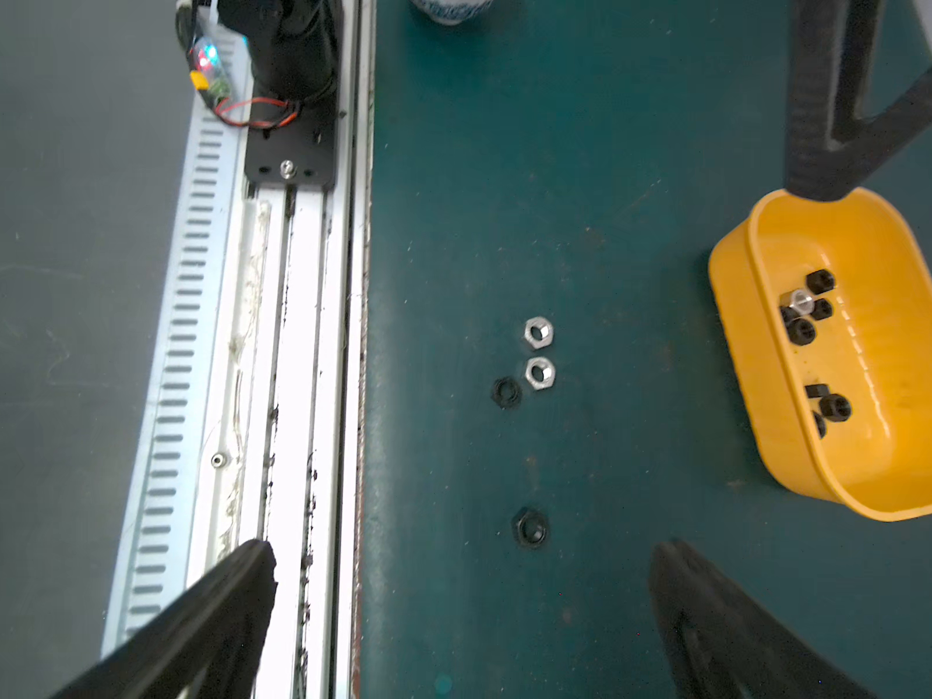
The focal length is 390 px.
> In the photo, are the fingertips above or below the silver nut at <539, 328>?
Below
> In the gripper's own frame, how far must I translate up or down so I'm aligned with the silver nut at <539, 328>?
5.5 cm down
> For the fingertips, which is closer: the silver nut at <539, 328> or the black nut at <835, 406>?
The silver nut
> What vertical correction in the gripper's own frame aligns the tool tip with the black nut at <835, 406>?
12.1 cm down
